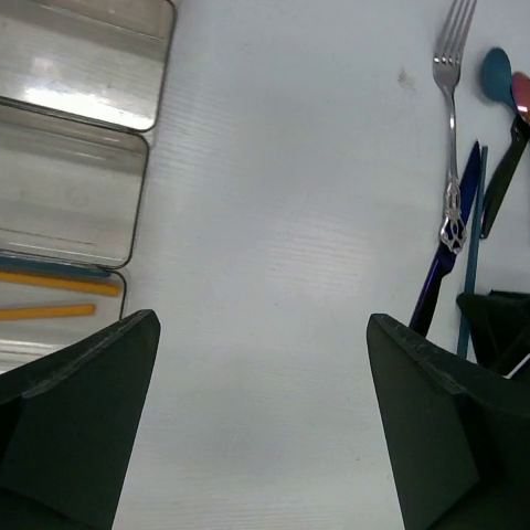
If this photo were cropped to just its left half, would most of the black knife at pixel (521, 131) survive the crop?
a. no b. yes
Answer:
a
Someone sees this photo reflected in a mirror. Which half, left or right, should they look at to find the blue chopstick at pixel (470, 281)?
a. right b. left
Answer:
b
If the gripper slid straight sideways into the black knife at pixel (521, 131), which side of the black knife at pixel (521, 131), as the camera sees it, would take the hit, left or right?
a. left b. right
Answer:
a
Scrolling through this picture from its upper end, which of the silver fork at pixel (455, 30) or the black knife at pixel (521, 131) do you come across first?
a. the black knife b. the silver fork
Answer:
b
